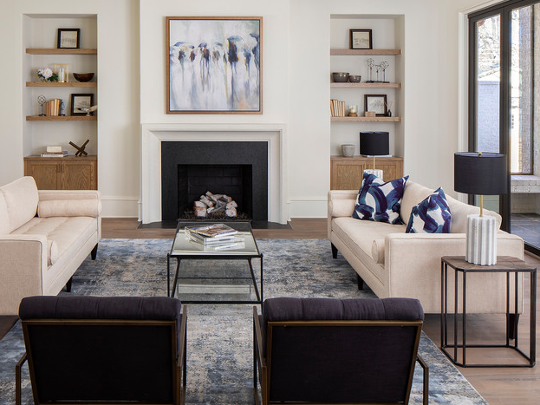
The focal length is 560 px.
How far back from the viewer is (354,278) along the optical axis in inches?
185

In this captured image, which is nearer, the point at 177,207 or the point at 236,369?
the point at 236,369

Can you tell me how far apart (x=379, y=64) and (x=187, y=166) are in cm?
293

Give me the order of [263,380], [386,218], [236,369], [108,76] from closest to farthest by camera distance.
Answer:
[263,380], [236,369], [386,218], [108,76]

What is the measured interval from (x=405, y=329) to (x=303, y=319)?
381 mm

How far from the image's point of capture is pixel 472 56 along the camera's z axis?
22.4ft

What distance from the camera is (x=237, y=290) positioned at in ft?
13.8

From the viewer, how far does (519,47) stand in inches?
228

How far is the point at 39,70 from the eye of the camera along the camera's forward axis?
23.0ft

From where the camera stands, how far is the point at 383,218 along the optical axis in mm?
5032

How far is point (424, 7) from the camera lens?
727 cm

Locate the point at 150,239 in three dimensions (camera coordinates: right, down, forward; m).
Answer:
(-1.28, 0.40, 5.92)

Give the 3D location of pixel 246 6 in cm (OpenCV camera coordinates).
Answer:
(-28, -237, 667)

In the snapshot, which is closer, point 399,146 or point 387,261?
point 387,261

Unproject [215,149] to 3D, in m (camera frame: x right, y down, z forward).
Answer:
(-0.68, -0.65, 6.87)

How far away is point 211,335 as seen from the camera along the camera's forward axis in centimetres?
342

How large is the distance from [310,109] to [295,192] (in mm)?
1078

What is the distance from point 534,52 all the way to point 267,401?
15.5 ft

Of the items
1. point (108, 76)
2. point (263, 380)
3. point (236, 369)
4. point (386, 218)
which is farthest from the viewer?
point (108, 76)

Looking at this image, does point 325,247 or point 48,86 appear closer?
point 325,247

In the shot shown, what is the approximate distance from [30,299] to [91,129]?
5.75 metres

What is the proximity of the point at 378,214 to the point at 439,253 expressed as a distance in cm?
159

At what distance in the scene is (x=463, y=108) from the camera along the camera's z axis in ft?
22.9
